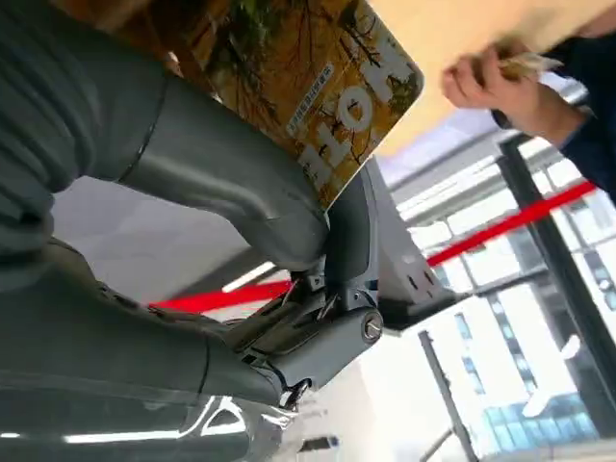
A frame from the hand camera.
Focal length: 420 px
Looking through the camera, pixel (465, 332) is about 455 cm away.
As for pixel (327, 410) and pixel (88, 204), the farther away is pixel (327, 410).
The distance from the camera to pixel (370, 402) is 373 cm.
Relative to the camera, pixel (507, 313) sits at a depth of 426 cm.
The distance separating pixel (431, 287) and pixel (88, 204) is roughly 193 cm.
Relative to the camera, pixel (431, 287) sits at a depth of 135 cm.
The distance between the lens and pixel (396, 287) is 127 cm.
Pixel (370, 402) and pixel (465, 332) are 152 cm apart.
